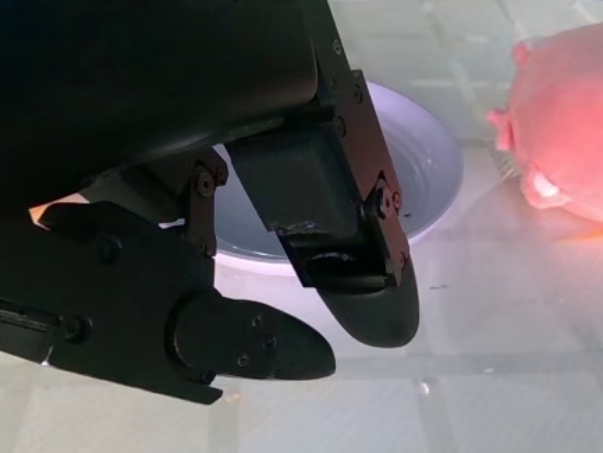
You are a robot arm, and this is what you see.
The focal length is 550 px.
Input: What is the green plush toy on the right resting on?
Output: The plush toy on the right is pink, not green, and it rests on a pale, shiny surface.
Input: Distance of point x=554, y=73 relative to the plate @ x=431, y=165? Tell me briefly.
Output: It's about 8.7 centimeters.
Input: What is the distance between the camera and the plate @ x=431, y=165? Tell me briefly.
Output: The depth is 34.4 centimeters.
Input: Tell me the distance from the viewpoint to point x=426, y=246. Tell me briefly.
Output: It's about 31.7 centimeters away.
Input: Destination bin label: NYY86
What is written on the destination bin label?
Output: The destination bin label is NYY86.
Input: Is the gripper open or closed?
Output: Slightly open
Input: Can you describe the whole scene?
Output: A black robot gripper reaches in from the left over a pale, shiny surface with a faint grid of lines. Behind its fingers is a round, light purple dish. A pink plush toy sits at the right edge, partly cut off.
